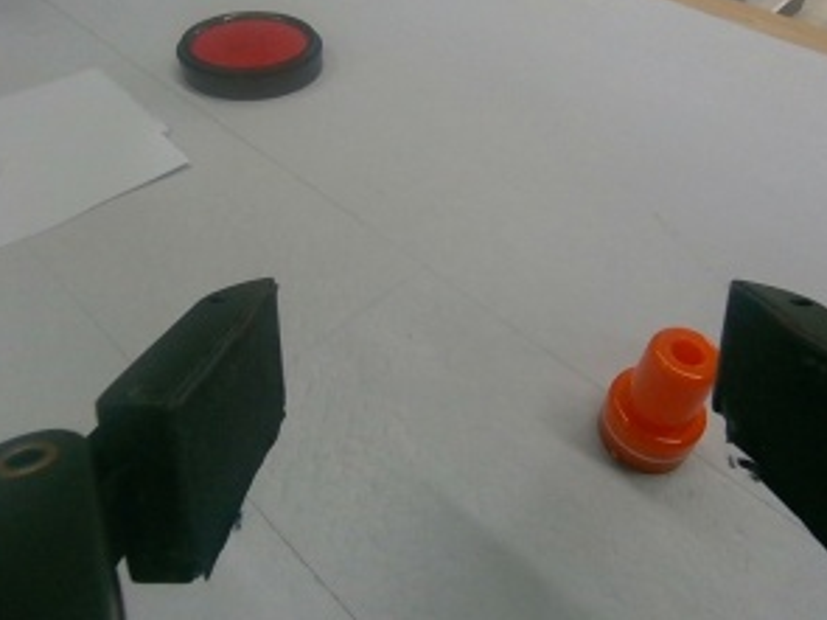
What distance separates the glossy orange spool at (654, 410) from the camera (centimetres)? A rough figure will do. Approx. 15 centimetres
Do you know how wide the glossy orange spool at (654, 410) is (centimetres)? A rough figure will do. Approx. 2 centimetres
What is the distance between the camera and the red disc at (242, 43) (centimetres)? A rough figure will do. Approx. 30 centimetres
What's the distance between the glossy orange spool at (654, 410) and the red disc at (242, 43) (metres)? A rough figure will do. Approx. 0.26 metres
